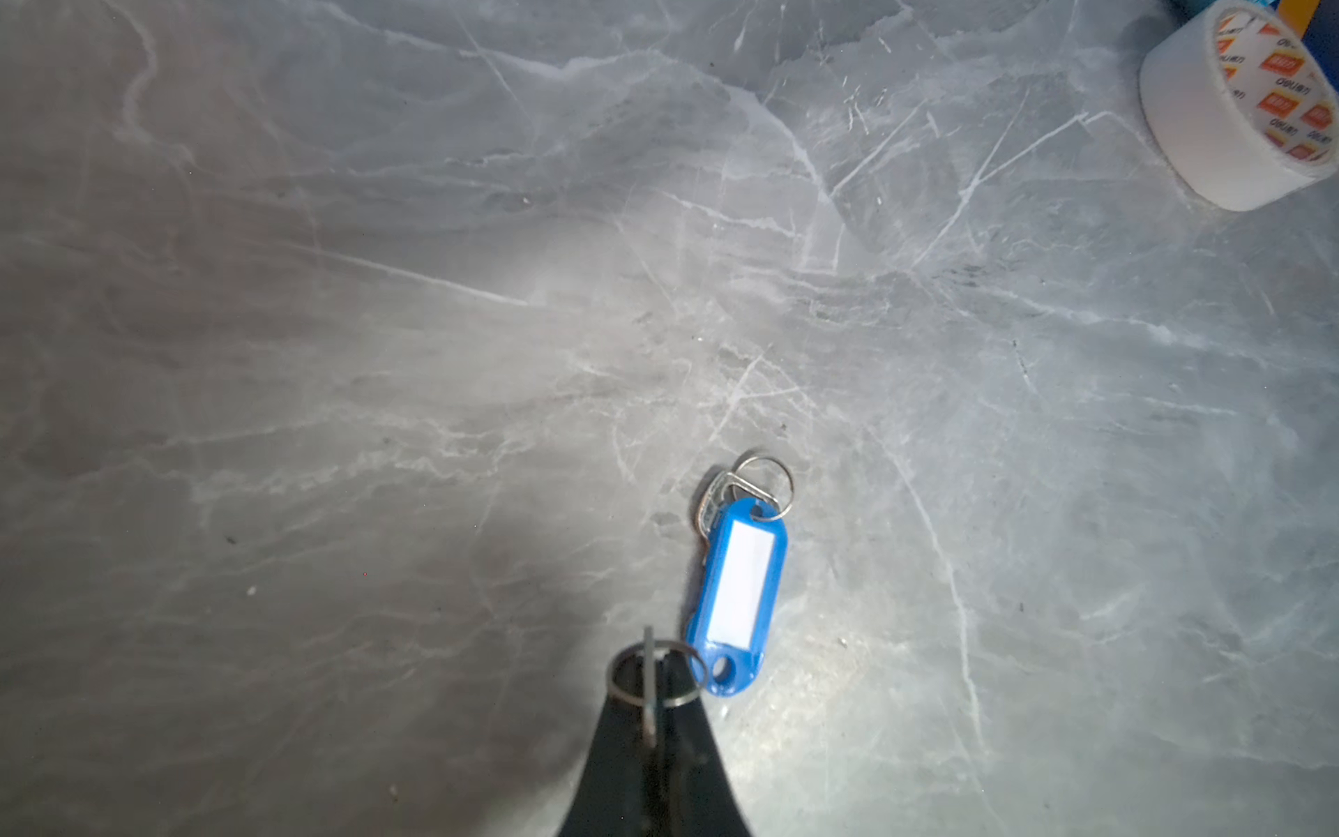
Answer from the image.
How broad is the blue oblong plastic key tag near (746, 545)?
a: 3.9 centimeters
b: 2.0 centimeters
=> b
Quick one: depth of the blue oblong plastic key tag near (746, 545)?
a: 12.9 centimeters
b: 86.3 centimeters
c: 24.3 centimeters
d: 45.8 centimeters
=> a
